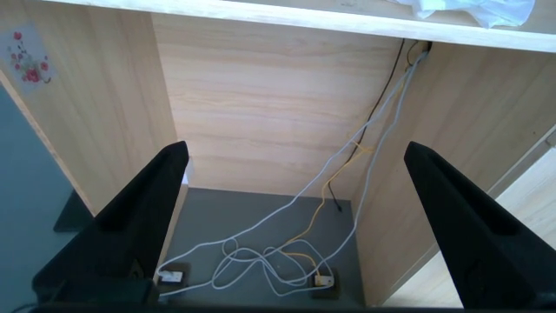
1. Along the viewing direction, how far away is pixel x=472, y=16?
about 29.2 cm
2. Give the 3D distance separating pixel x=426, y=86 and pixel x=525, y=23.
about 45.5 cm
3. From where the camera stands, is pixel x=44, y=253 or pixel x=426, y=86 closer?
pixel x=426, y=86
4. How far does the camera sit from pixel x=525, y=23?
about 29.6 cm
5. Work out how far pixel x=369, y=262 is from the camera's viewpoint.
about 99.6 cm
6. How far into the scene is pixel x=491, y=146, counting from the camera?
about 51.9 cm
